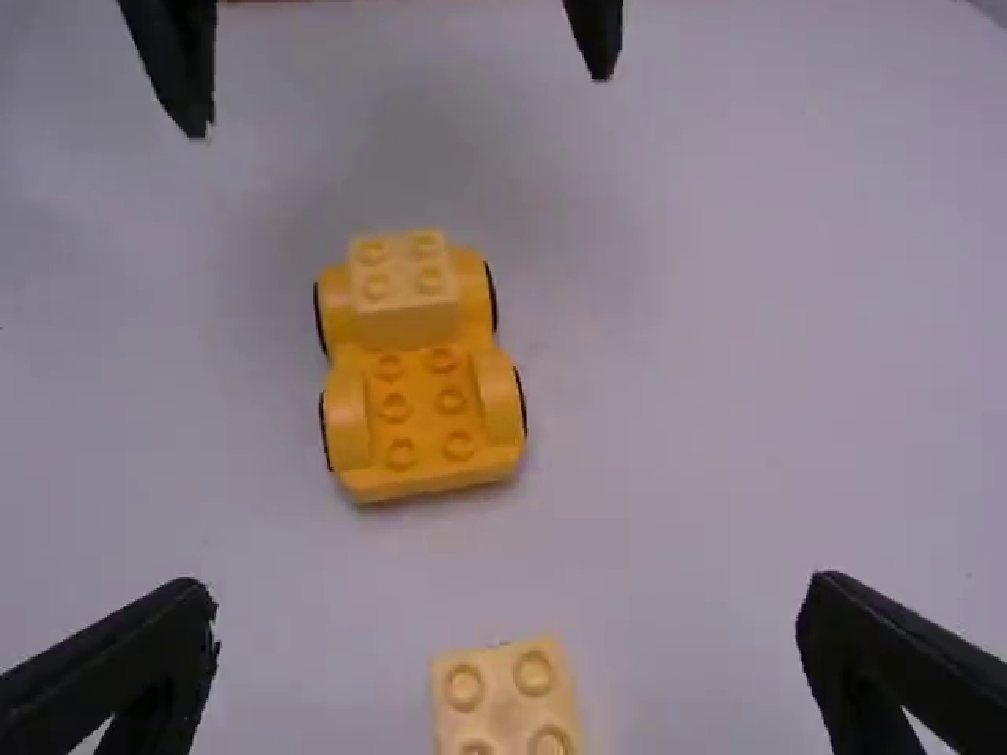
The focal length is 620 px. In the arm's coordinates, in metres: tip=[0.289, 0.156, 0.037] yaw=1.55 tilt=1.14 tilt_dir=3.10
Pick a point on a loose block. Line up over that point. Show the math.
Loose block: pixel (507, 699)
Spot straight below the gripper: (499, 695)
Error right in the picture ≈ 0.001 m
Error up in the picture ≈ -0.001 m
Picture right, in the arm's axes = (cos(yaw), sin(yaw)) = (cos(1.55), sin(1.55)) = (0.021, 1.000)
Picture up, in the arm's axes = (-sin(yaw), cos(yaw)) = (-1.000, 0.021)
Move = error right × picture right + error up × picture up = 0.001 × (0.021, 1.000) + (-0.001) × (-1.000, 0.021) = (0.001, 0.001) m
Goal = tip + move = (0.289, 0.156) + (0.001, 0.001) = (0.290, 0.157) m
Distance to move = √(0.001² + 0.001²) = 0.001 m
Lined up to begin with (within 0.02 m)? 0.001 < 0.02, so yes
